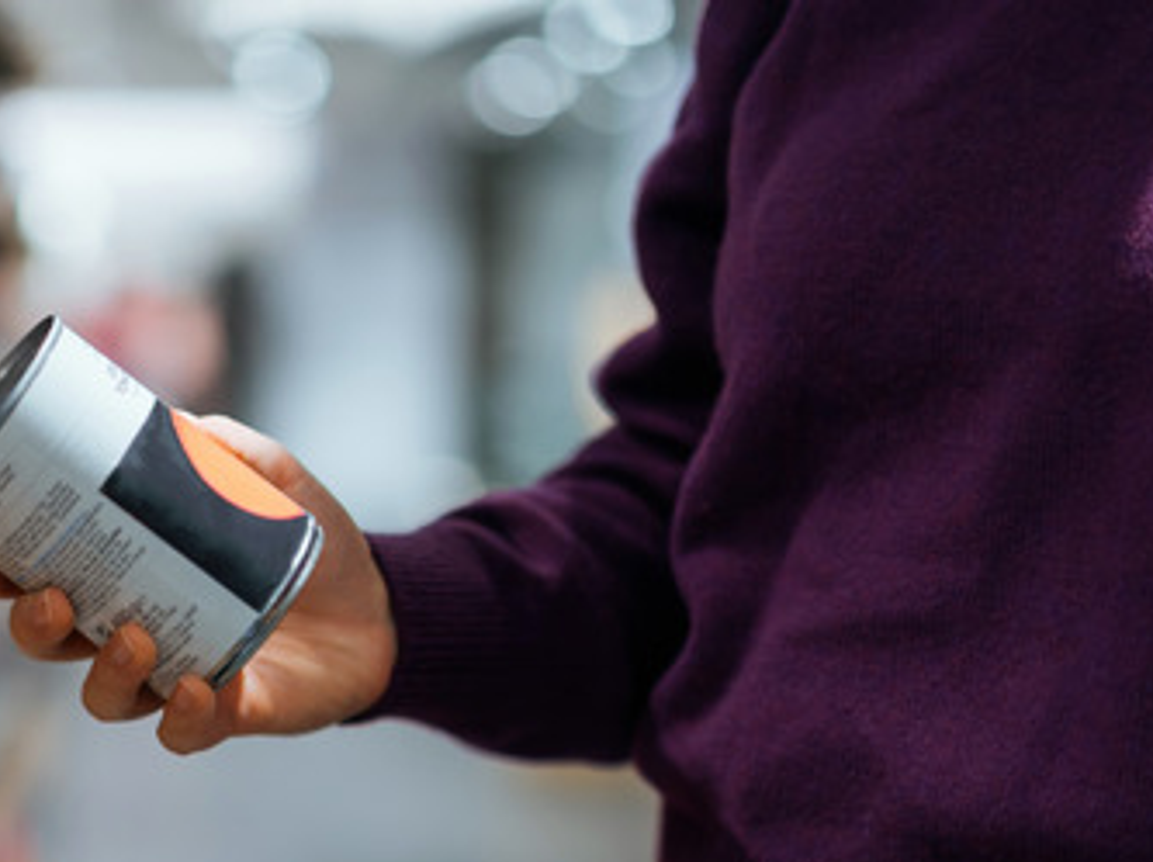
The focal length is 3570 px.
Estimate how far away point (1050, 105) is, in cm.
106.5
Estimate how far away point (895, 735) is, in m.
1.07
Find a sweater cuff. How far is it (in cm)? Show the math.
Pixel: (434, 628)
Endpoints: (427, 527), (441, 725)
Apparent span = √((441 - 427)² + (725 - 527)²) = 198 px
True span ≈ 6.6 cm
Depth = focal length × true span / apparent span = 3570 × 6.6 / 198 = 119.0 cm
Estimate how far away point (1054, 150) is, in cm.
106.0
